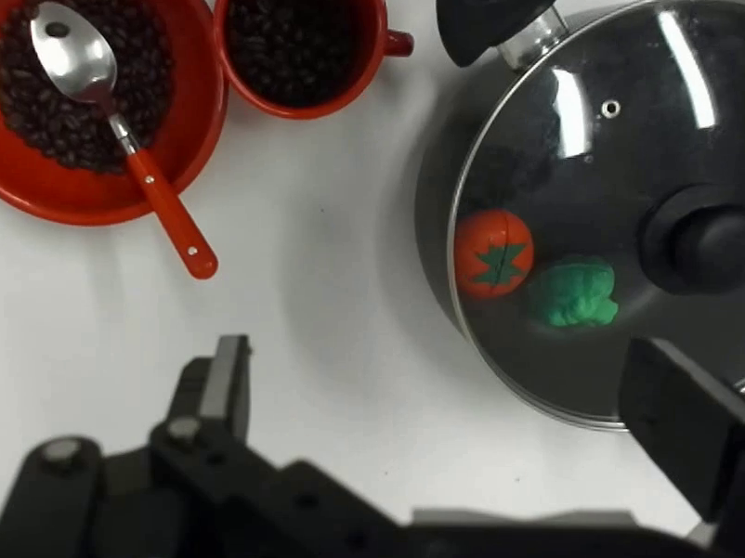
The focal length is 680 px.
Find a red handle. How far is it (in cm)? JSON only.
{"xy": [165, 202], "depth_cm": 38.2}
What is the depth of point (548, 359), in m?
0.456
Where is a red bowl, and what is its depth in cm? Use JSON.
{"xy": [66, 195], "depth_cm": 40.8}
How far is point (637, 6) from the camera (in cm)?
33.5
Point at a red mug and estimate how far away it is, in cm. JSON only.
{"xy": [397, 45], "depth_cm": 38.9}
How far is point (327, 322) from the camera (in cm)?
48.8
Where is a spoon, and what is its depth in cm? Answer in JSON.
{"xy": [74, 51], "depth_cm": 39.2}
